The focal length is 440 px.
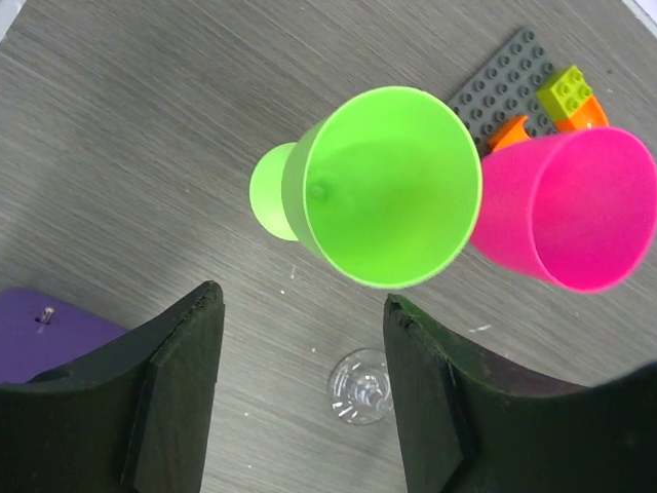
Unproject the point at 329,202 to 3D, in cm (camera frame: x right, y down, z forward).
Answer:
(0.0, -2.8, 29.0)

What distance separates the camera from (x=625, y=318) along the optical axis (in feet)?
1.532

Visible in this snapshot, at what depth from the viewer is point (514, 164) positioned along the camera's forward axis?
0.767 ft

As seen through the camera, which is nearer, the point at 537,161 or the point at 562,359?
the point at 537,161

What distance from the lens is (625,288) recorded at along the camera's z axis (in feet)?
1.515

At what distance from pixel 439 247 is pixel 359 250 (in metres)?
0.045

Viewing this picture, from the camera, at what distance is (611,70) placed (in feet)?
1.391

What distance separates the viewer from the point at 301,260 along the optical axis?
35.0cm

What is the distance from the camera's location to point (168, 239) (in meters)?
0.317

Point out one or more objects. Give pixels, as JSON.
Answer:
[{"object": "lime-green plastic wine glass", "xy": [382, 185]}, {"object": "pink plastic wine glass", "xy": [569, 205]}]

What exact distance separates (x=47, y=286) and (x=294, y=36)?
0.820 feet

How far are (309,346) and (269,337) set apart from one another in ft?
0.113

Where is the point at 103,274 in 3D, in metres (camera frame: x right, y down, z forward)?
(-0.159, 0.020, 0.306)

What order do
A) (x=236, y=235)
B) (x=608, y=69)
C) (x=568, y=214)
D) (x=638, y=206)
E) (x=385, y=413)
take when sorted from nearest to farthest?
(x=638, y=206) → (x=568, y=214) → (x=236, y=235) → (x=385, y=413) → (x=608, y=69)

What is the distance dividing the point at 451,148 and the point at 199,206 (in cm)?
19.2

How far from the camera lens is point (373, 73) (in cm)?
35.0

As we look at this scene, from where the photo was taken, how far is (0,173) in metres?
0.279

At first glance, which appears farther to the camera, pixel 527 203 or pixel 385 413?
pixel 385 413
